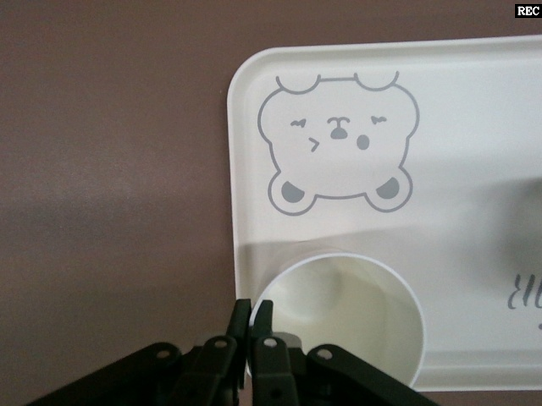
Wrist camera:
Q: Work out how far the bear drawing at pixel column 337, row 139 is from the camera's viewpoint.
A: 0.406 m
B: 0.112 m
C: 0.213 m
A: C
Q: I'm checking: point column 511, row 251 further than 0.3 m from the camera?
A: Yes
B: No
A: B
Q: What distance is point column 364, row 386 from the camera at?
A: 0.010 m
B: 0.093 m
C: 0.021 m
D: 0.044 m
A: B
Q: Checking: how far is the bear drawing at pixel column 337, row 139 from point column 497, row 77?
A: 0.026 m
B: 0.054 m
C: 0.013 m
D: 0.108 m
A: D
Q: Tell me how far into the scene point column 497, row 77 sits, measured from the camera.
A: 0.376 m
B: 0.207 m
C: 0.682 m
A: B
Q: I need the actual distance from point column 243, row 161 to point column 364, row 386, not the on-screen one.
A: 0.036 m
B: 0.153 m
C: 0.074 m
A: B
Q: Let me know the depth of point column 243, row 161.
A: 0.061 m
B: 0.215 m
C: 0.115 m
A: B
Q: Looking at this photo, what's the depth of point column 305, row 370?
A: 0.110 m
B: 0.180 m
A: A
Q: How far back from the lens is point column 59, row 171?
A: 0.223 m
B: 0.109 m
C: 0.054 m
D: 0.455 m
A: A
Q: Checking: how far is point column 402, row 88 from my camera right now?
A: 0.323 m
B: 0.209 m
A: B
